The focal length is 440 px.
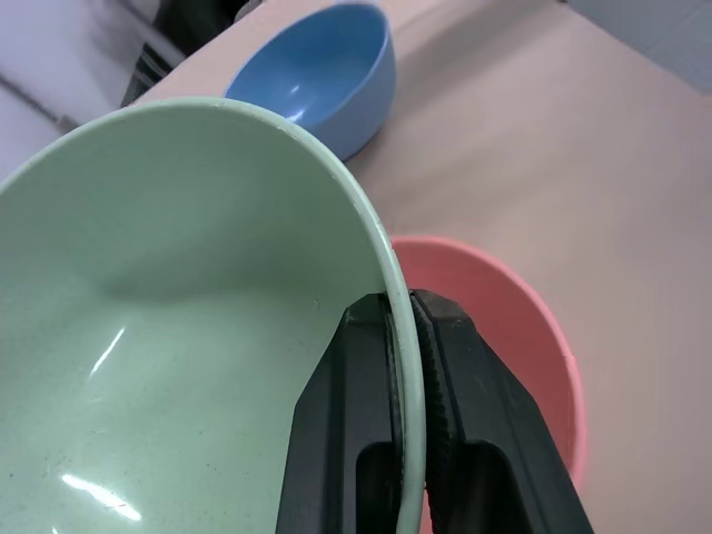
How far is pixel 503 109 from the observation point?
0.273m

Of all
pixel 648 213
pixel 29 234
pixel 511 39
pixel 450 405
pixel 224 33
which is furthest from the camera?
pixel 224 33

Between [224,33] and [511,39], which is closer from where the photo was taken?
[511,39]

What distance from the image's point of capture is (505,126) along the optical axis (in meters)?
0.266

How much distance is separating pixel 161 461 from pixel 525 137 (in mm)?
242

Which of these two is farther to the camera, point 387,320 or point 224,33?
point 224,33

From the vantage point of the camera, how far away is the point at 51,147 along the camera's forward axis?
4.52 inches

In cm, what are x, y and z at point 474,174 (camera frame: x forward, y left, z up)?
(26.1, -7.0, 5.7)

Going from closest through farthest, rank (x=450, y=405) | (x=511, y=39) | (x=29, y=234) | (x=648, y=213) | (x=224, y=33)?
1. (x=450, y=405)
2. (x=29, y=234)
3. (x=648, y=213)
4. (x=511, y=39)
5. (x=224, y=33)

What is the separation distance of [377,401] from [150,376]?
0.340ft

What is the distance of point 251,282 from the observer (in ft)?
0.425

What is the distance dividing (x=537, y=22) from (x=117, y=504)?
34.8cm

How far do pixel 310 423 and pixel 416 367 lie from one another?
0.058 ft

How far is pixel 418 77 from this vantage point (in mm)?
326

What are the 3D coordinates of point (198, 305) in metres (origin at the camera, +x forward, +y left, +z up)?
(0.138, 0.050, -0.012)

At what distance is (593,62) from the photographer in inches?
10.10

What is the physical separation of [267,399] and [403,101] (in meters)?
0.263

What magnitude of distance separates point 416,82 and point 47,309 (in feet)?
0.919

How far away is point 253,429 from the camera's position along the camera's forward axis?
0.393ft

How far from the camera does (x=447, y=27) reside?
33.7cm

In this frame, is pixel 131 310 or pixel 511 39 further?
pixel 511 39

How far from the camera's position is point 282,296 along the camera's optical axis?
124 mm

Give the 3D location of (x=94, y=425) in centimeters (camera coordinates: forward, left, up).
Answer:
(13.6, 8.3, -4.9)
